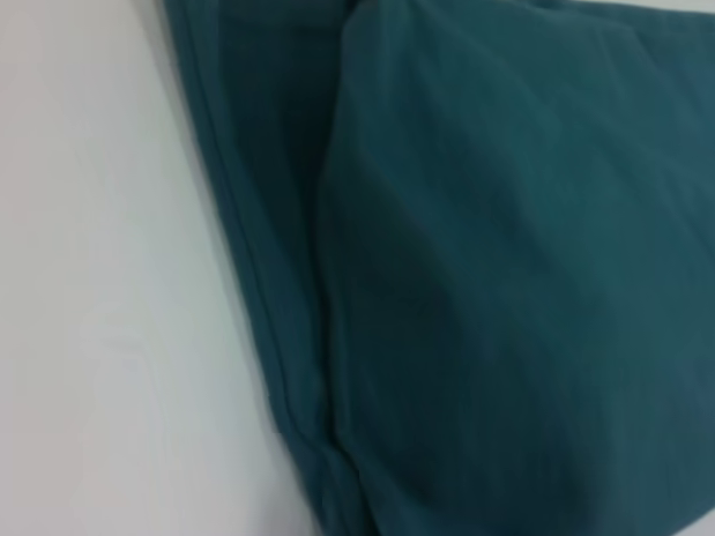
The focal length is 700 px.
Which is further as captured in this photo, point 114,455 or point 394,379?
point 394,379

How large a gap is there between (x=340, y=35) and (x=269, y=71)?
35mm

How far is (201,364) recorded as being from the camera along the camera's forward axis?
0.634ft

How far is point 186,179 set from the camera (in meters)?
0.212

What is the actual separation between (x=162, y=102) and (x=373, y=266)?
0.082m

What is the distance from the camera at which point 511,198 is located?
0.744 ft

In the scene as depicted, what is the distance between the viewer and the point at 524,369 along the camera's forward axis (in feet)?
0.673

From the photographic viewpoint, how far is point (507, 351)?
8.07 inches

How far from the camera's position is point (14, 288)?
0.582ft

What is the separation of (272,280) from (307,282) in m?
0.011

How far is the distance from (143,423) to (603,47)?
25.8cm

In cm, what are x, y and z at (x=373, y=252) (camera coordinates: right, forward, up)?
(0.5, 21.1, 0.5)

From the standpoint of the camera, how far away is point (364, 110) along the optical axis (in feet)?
0.718

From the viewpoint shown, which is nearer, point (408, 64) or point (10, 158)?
point (10, 158)

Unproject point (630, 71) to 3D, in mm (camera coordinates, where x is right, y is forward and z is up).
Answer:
(126, 331, 91)

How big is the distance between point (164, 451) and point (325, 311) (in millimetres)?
60

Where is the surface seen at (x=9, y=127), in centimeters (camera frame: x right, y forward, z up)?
(-9.4, 19.2, 3.8)

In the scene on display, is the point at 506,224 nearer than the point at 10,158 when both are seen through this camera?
No

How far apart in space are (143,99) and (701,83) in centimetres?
29.7

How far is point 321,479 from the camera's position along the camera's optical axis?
0.196 metres

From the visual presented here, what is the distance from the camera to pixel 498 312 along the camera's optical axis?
207mm
